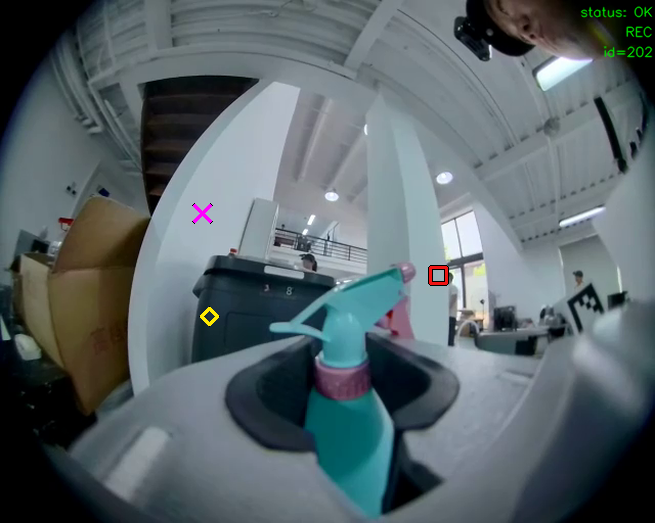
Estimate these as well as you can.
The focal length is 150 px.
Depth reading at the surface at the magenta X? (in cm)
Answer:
58.5
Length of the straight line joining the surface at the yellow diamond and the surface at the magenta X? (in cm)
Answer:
49.2
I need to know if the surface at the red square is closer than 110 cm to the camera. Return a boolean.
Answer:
True
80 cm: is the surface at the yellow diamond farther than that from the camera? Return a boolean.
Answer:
False
